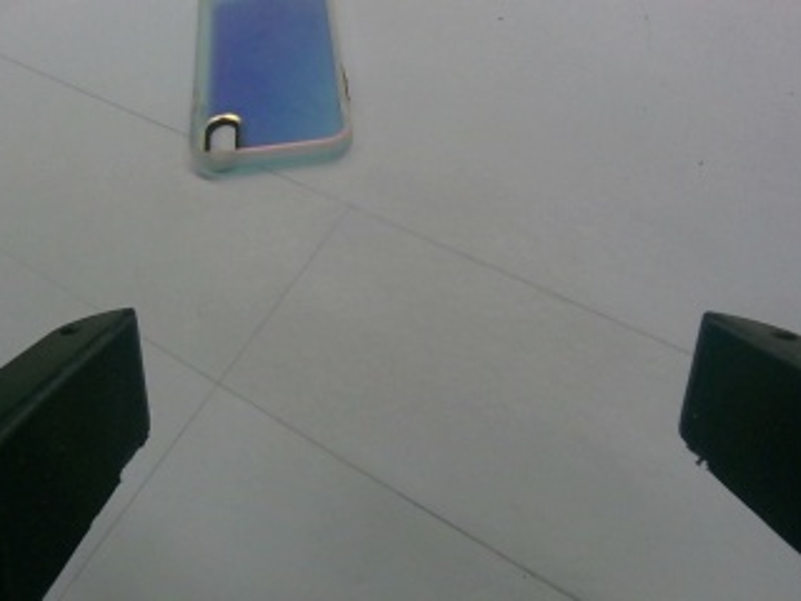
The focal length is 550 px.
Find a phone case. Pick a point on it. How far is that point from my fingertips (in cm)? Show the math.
Where the fingertips would meet: pixel (405, 331), depth ≈ 11.2 cm
Phone case: pixel (271, 83), depth ≈ 27.6 cm
Forward = object depth - fingertip depth = 27.6 - 11.2 = 16.4 cm
Right of the fingertips ≈ -5.5 cm
Down from the fingertips ≈ -11.6 cm
Straight-line distance = sqrt(forward^2 + right^2 + down^2) = sqrt(16.4^2 + (-5.5)^2 + (-11.6)^2) = 20.8 cm
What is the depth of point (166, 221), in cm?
24.0
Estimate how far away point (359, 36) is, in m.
0.289
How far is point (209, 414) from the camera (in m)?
0.196
